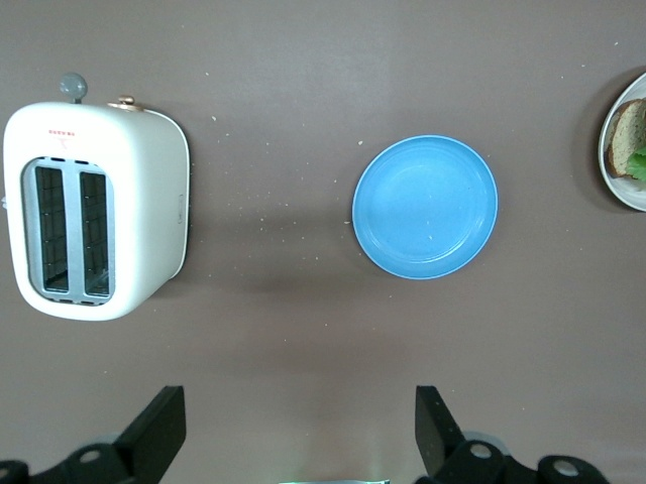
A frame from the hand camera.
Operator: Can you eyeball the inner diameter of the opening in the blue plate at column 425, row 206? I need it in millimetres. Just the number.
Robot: 186
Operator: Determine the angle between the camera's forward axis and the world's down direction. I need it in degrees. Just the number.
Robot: 15
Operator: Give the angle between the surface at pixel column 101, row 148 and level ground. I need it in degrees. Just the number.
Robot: 3
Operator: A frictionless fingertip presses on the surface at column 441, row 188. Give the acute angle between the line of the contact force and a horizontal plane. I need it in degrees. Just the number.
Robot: 87
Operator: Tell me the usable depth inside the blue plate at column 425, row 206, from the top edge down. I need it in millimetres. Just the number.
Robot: 16
